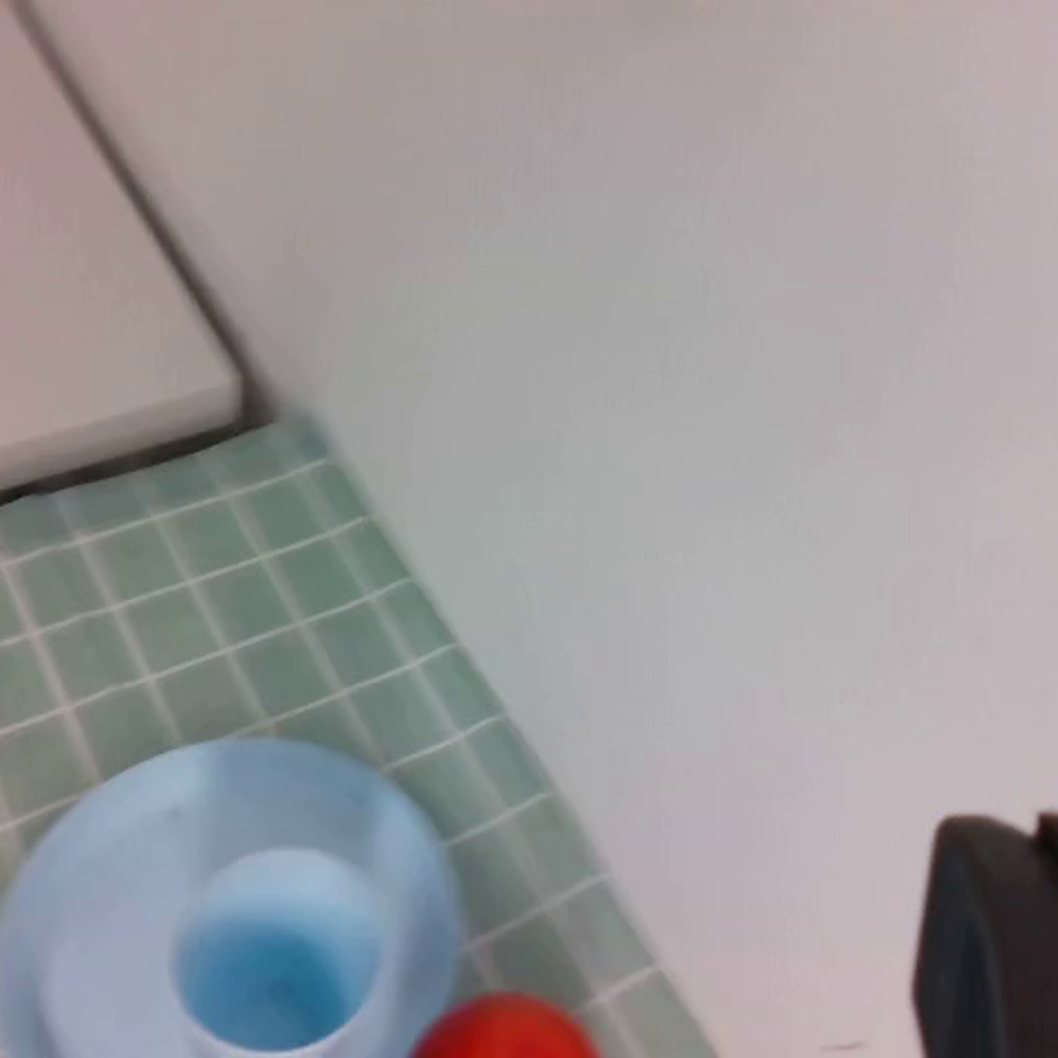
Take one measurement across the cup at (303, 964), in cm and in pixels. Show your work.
Actual span ≈ 8.2 cm
Opposite edges: (200, 899), (363, 1001)
Span in pixels = sqrt((363 - 200)^2 + (1001 - 899)^2) = 192 px
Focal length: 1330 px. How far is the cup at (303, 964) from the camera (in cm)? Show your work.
Distance from the camera = focal length * actual span / span in pixels = 1330 * 8.2 / 192 = 56.8 cm
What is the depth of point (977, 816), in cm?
36.5
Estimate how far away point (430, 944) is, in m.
0.585
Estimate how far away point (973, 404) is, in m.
0.334
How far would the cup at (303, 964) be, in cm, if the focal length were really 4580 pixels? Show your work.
Distance from the camera = focal length * actual span / span in pixels = 4580 * 8.2 / 192 = 195.6 cm
